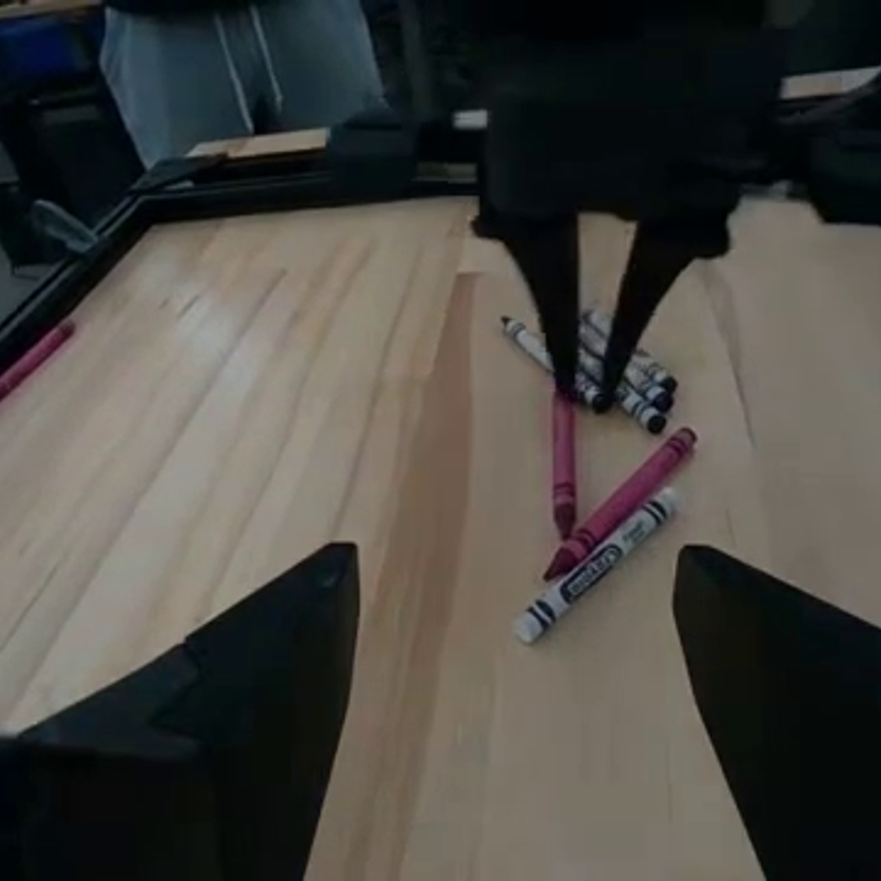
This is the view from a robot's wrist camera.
Q1. For the red crayon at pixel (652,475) to stay on its side of the gripper but get farther away, must it move left or right in the camera's view?
A1. right

Q2. Suppose the image is mirrored so that its left and right trade places. Is the red crayon then on the right or left side?
A2. left

